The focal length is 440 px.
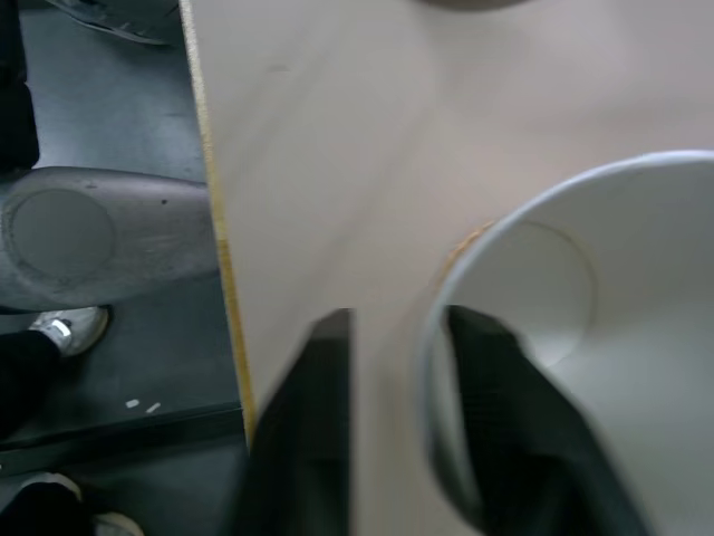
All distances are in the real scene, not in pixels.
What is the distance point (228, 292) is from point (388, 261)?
5.8 cm

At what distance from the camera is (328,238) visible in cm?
15.7

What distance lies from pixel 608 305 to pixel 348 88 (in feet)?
0.377

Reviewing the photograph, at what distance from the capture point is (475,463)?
7.5cm

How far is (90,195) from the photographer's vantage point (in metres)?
0.271

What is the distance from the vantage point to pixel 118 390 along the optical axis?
815 mm

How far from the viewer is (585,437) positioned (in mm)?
64

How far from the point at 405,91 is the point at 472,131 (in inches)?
1.10

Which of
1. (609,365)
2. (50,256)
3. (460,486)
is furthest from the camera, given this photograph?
(50,256)

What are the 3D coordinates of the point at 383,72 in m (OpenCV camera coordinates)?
(0.011, -0.070, 0.156)

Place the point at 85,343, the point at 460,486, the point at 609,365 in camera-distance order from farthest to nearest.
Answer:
the point at 85,343
the point at 609,365
the point at 460,486

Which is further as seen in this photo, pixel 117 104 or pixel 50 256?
pixel 117 104

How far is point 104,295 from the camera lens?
0.308 metres

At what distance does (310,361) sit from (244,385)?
0.088 metres

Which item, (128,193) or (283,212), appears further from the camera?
(128,193)

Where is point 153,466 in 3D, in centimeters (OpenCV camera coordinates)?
(-36.7, 36.9, 81.1)

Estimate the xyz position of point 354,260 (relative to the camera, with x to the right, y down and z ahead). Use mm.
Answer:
(1, -2, 156)

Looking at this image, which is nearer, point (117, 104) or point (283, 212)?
point (283, 212)

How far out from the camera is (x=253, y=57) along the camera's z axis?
0.155 m

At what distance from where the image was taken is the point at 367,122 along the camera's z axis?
6.18 inches

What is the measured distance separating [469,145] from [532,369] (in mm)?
105

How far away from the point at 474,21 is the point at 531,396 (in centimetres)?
14.1

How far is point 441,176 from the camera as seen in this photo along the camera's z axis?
0.157 metres
